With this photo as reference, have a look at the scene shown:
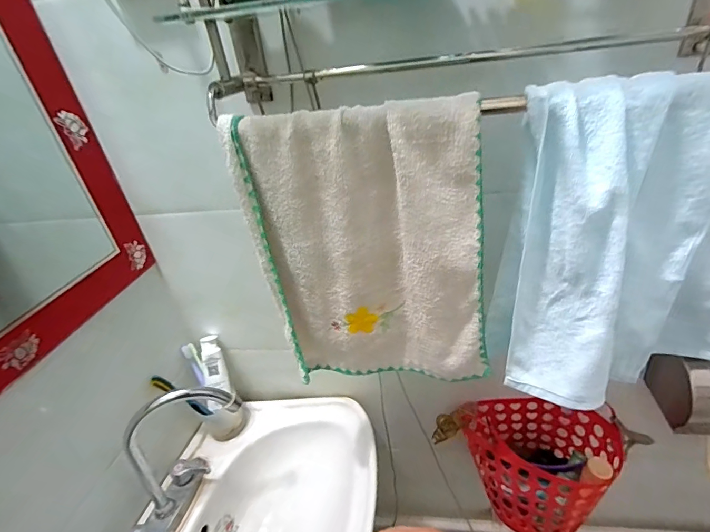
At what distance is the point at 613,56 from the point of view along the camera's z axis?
1.351 feet

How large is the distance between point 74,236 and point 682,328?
1.087 meters

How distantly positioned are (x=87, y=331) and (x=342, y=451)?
0.494 m

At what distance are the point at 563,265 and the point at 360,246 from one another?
0.735 feet

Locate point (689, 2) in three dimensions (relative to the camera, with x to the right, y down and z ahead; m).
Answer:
(0.360, -0.284, 0.379)

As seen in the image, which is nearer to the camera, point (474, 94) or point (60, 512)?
point (474, 94)

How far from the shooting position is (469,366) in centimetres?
50.4

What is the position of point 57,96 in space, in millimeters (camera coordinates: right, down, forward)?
(-390, -226, 546)

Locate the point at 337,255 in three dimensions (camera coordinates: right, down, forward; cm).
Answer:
(-1.9, -1.4, 46.4)

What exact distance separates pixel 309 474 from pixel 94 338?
0.457 metres

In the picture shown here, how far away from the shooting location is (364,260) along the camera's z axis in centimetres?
46.1

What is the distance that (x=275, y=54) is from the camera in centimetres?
49.1

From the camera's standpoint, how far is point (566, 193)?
0.356 meters

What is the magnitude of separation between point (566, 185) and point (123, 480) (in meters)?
0.774

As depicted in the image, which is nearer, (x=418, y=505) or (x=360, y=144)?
(x=360, y=144)

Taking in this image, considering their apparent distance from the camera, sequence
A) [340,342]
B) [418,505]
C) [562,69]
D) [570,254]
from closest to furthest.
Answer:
[570,254], [562,69], [340,342], [418,505]

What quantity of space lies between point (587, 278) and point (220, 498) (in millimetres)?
721

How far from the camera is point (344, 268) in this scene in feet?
1.533

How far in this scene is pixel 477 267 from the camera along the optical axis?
428mm

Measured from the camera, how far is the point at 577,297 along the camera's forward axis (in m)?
0.410

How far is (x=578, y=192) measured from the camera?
0.343 m

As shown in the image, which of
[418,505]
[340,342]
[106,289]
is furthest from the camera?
[418,505]
